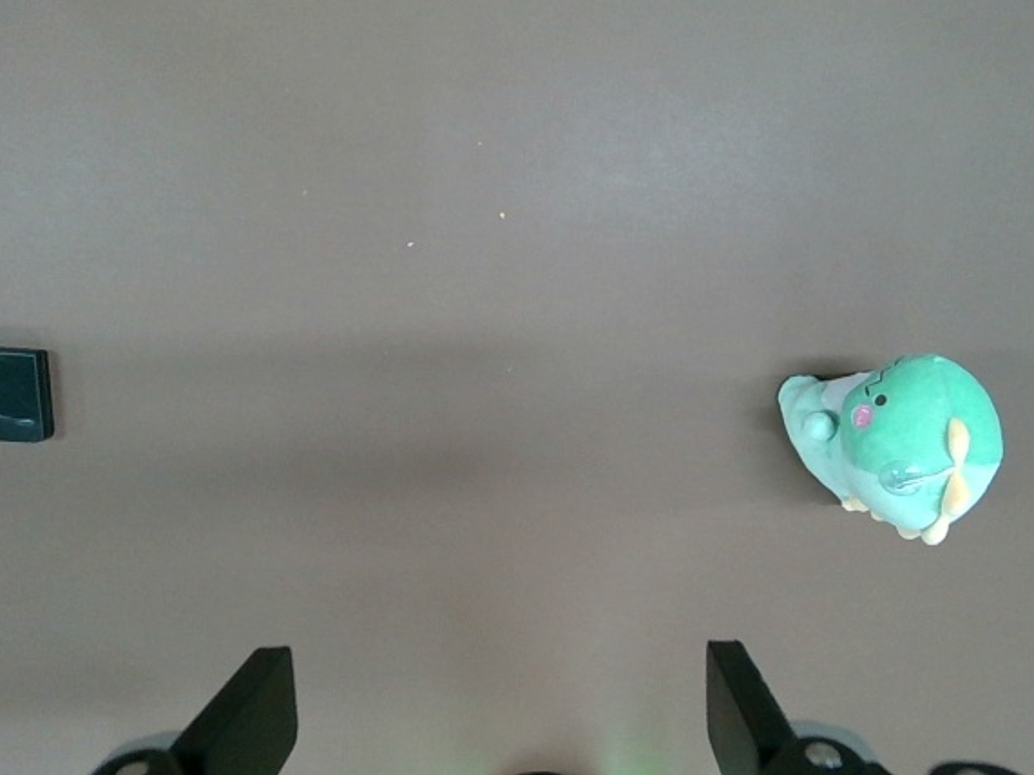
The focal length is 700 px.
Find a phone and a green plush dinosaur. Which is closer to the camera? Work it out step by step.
Phone: at (6, 393), depth ≈ 61.9 cm
Green plush dinosaur: at (897, 439), depth ≈ 47.2 cm
Depths: 47.2 < 61.9
Closer: green plush dinosaur
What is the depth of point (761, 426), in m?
0.643
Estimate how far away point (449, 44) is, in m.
0.571
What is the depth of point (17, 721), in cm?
71.6
